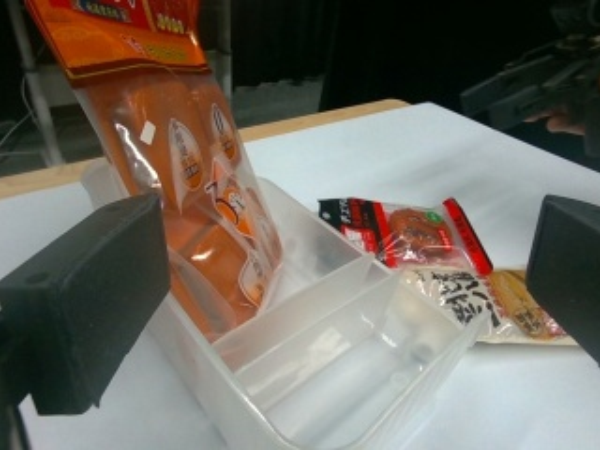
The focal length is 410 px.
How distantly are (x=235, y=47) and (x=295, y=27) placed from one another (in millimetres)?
406

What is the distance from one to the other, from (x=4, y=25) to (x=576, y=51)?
6.446 ft

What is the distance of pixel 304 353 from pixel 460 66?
1184 mm

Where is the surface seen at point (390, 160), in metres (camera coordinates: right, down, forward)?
(0.120, -0.085, 0.528)

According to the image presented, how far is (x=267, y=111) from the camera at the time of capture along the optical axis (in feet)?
7.483

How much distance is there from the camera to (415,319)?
26.3cm

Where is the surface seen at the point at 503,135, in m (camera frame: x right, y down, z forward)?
(0.331, -0.145, 0.642)

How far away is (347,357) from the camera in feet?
0.905

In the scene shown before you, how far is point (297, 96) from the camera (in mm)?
2539

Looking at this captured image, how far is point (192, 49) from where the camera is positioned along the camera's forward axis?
286 millimetres

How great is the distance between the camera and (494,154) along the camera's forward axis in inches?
22.78

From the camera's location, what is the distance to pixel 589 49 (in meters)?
0.320

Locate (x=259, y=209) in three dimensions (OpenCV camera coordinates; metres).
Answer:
(-0.028, -0.011, 0.294)

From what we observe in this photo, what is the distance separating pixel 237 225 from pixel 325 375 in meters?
0.113

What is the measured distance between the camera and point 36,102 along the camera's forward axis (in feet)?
4.910

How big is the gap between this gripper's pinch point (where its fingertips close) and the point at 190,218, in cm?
10.9

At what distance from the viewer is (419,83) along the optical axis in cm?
132.7

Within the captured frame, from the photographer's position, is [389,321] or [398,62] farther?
[398,62]

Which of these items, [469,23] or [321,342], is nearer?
[321,342]

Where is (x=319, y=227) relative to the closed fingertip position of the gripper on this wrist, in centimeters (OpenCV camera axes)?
(0.5, 0.7, 20.2)

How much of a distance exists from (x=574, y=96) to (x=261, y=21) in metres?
2.323

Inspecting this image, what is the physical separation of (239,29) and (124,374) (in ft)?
7.722

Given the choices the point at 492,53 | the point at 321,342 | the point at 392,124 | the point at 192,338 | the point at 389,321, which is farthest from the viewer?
the point at 492,53

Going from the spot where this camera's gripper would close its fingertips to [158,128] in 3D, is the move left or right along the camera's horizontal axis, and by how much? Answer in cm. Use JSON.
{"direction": "left", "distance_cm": 7.6}

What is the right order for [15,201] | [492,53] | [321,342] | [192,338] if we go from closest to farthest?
[192,338], [321,342], [15,201], [492,53]

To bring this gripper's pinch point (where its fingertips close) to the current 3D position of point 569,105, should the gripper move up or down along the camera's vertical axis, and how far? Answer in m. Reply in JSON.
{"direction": "up", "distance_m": 0.097}

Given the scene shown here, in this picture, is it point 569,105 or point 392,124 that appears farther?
point 392,124
